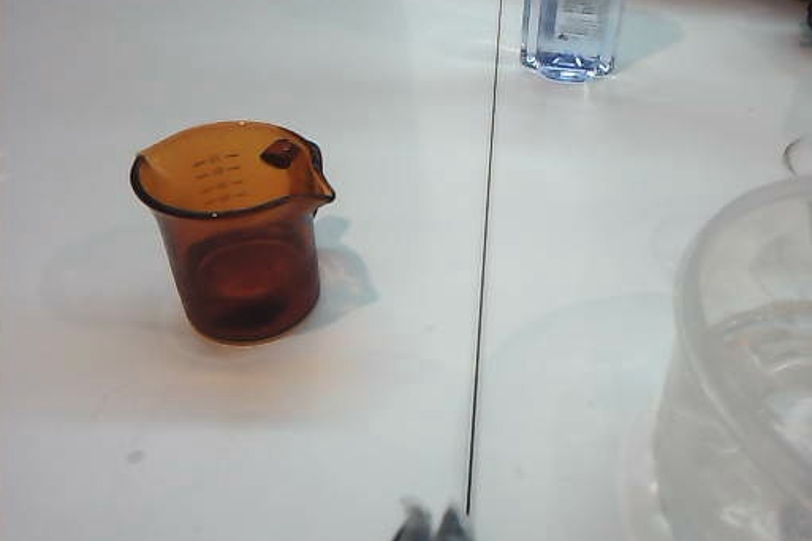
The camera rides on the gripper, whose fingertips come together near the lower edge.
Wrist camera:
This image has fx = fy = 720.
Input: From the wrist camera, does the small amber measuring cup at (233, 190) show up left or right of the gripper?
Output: left
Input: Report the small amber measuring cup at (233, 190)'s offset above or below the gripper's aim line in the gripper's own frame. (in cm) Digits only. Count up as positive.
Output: -4.5
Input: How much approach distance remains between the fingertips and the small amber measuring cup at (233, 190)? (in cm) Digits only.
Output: 18.1
